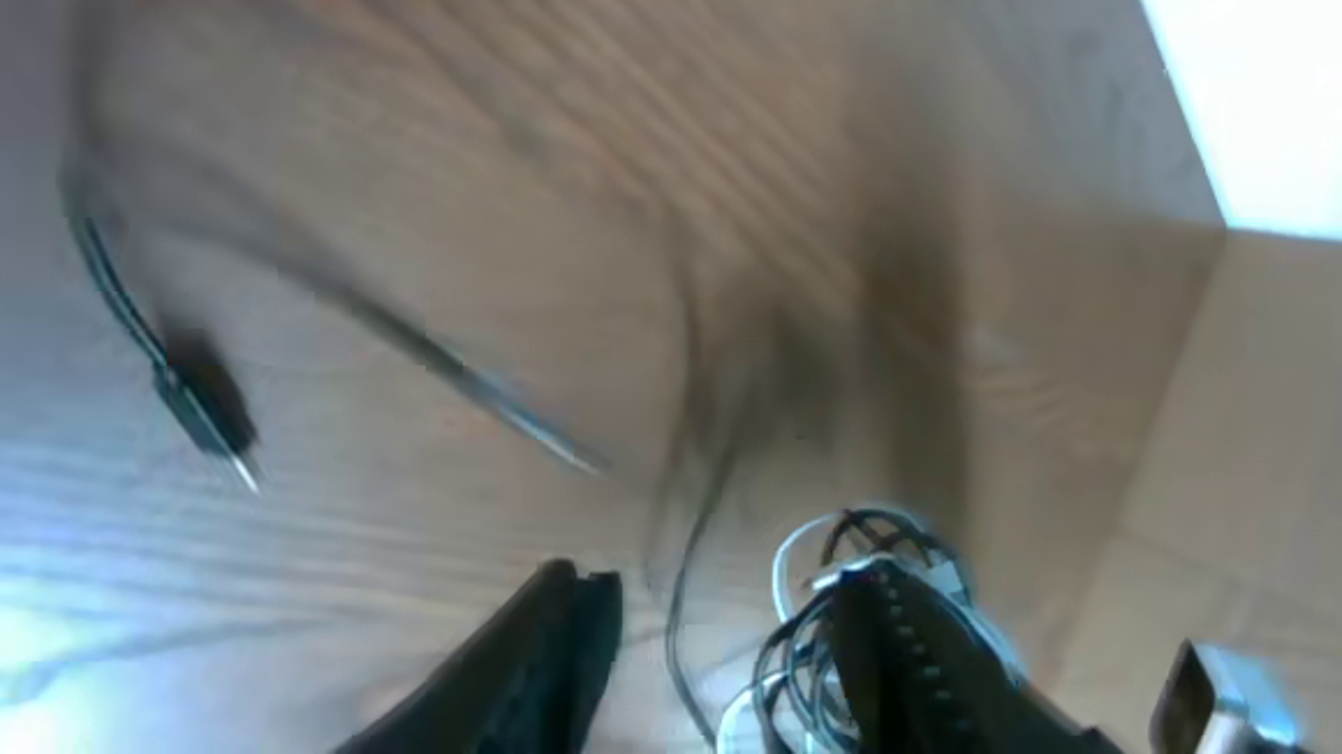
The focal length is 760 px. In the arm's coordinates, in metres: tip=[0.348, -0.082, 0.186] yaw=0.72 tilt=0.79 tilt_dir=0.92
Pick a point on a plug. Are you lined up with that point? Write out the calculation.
Plug: at (207, 405)
Going straight down, the gripper lands at: (269, 303)
Offset right in the image ≈ -0.022 m
Offset up in the image ≈ -0.028 m
Image right, in the arm's axes = (cos(yaw), sin(yaw)) = (cos(0.72), sin(0.72)) = (0.752, 0.659)
Image up, in the arm's axes = (-sin(yaw), cos(yaw)) = (-0.659, 0.752)
Move = offset right × image right + offset up × image up = -0.022 × (0.752, 0.659) + (-0.028) × (-0.659, 0.752) = (0.002, -0.036) m
Target = tip + move = (0.348, -0.082) + (0.002, -0.036) = (0.350, -0.118) m
Distance to move = √(0.002² + (-0.036)²) = 0.036 m
Lined up (within 0.02 m)? 0.036 ≥ 0.02, so no
